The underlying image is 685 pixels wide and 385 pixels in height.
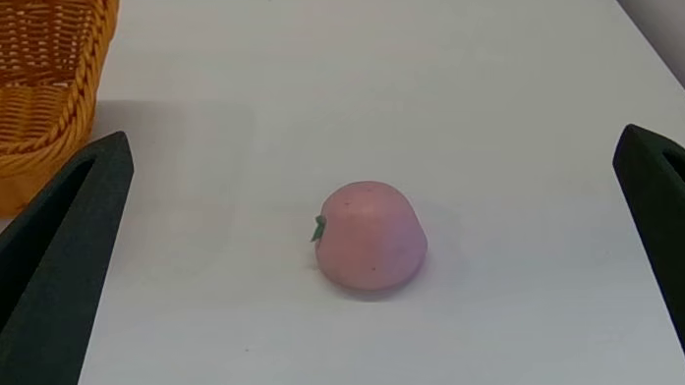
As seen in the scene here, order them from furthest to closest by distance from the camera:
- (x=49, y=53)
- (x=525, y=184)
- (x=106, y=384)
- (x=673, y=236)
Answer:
(x=49, y=53)
(x=525, y=184)
(x=106, y=384)
(x=673, y=236)

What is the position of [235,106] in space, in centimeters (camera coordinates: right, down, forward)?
(-8.1, -6.5, 47.4)

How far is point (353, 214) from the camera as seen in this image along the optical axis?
1.031 feet

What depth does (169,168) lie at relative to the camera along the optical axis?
1.362 feet

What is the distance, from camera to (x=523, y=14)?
600mm

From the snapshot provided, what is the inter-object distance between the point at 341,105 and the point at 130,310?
0.737ft

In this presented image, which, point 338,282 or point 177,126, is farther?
point 177,126

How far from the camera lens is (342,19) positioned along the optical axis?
1.945 ft

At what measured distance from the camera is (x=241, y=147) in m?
0.433

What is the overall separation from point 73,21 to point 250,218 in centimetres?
20.0

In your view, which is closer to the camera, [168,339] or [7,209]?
[168,339]

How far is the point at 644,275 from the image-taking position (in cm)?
34.5

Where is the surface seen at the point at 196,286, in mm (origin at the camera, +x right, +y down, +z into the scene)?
(-78, 50, 336)

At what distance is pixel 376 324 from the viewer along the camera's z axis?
318 millimetres

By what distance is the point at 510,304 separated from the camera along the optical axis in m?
0.329

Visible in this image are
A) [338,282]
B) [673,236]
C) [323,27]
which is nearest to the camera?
[673,236]

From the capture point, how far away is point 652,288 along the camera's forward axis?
338 mm

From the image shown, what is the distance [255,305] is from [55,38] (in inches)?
10.29

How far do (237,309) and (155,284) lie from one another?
0.160 ft

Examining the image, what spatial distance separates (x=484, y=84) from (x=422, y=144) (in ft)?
0.327

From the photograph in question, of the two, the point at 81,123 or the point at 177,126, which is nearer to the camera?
the point at 81,123

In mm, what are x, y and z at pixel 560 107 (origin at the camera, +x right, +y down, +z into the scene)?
(161, -63, 475)

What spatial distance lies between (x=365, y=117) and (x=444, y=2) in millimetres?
221
